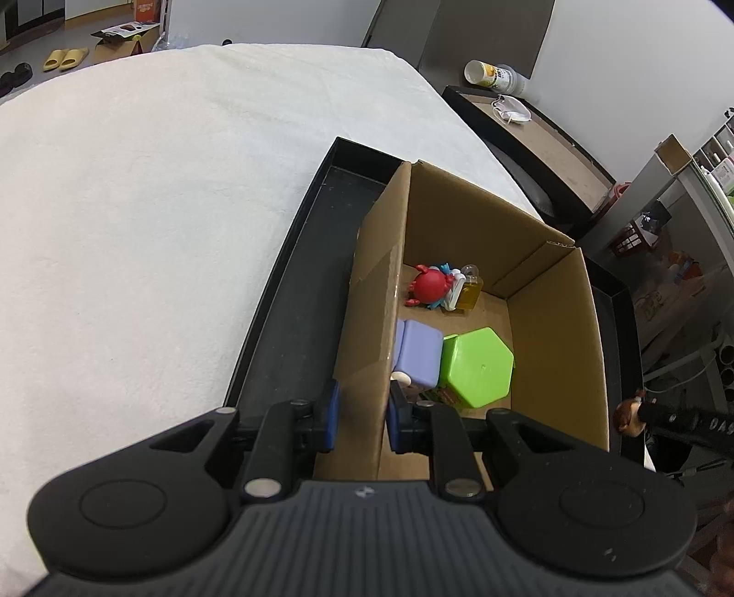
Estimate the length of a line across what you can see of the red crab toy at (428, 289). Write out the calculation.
Actual size: about 2.6 cm
Edges: (423, 303), (436, 269)
Size in the image = sqrt((436 - 423)^2 + (303 - 269)^2) = 36 px
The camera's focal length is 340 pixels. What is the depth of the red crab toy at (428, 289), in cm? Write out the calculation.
Distance from the camera = focal length * actual size / size in the image = 340 * 2.6 / 36 = 24.6 cm
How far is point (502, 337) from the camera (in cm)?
27.0
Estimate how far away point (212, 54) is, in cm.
36.4
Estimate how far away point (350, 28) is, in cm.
118.3
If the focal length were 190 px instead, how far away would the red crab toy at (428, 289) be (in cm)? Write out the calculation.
Distance from the camera = focal length * actual size / size in the image = 190 * 2.6 / 36 = 13.7 cm
